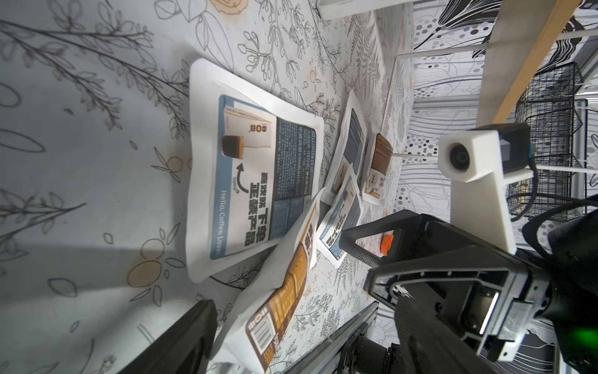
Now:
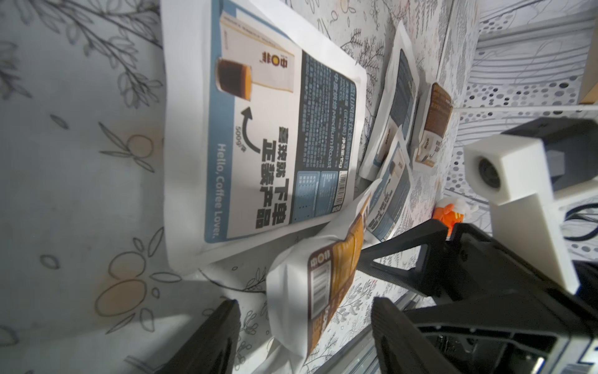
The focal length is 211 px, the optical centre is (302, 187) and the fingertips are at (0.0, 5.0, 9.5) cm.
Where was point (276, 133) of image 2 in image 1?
[259, 177]
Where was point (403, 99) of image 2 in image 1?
[354, 144]
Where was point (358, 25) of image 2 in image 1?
[322, 91]
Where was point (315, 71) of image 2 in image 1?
[285, 129]
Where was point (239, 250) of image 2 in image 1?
[233, 262]
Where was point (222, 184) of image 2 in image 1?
[223, 218]
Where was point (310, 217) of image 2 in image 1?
[282, 233]
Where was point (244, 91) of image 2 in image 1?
[238, 153]
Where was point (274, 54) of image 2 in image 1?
[257, 124]
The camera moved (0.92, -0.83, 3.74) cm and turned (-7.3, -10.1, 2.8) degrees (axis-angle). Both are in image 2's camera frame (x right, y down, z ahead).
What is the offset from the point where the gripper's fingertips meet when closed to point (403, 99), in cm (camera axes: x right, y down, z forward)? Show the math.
Match in image 1: (354, 144)
Lens distortion: small
Corrected for the turn = (354, 144) rotated by (7.3, 10.1, -2.8) degrees = (395, 108)
Shift in y = 108 − 99 = 9 px, too small to triangulate
Estimated depth ≈ 19.9 cm
Right of the camera ≈ 9.5 cm
Down from the camera ≈ -7.8 cm
Offset = (right, down, depth) − fingertips = (9.5, -7.8, 19.9) − (0.0, 5.0, 9.5) = (9.5, -12.8, 10.4) cm
If I closed now, would that point be between the fingertips? no
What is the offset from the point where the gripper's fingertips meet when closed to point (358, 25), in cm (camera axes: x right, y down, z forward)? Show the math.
Match in image 1: (322, 91)
Lens distortion: small
Corrected for the turn = (322, 91) rotated by (7.3, 10.1, -2.8) degrees = (357, 50)
Shift in y = 50 − 25 = 25 px
Pixels from centre = 50 − 187 = -137 px
Depth = (focal length × move down − pixels from centre × move ahead) ÷ shift = (211 × (-0.83) − (-137) × 3.74) ÷ 25 = (-175.13 − (-512.38)) ÷ 25 = 337.25 ÷ 25 = 13.5 cm
Right of the camera ≈ 3.6 cm
Down from the camera ≈ -9.7 cm
Offset = (right, down, depth) − fingertips = (3.6, -9.7, 13.5) − (0.0, 5.0, 9.5) = (3.6, -14.7, 4.0) cm
If I closed now, would that point be between the fingertips? no
